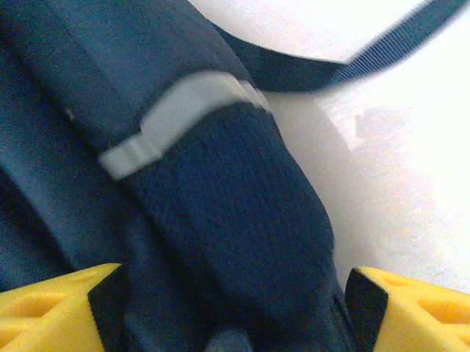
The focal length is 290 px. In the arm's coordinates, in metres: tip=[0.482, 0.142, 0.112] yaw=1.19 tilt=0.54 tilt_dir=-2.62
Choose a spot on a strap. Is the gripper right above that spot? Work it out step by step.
Strap: pixel (345, 66)
Where the gripper would land: (301, 212)
Offset right in the image: about 0.021 m
Offset up in the image: about 0.084 m
Image right, in the arm's axes = (cos(yaw), sin(yaw)) = (cos(1.19), sin(1.19)) = (0.372, 0.928)
Image up, in the arm's axes = (-sin(yaw), cos(yaw)) = (-0.928, 0.372)
Move = offset right * image right + offset up * image up = 0.021 * (0.372, 0.928) + 0.084 * (-0.928, 0.372) = (-0.070, 0.051) m
Target = tip + move = (0.482, 0.142) + (-0.070, 0.051) = (0.412, 0.193) m
Length of the move = sqrt((-0.070)^2 + 0.051^2) = 0.087 m
Lined up (within 0.02 m)? 0.087 >= 0.02, so no
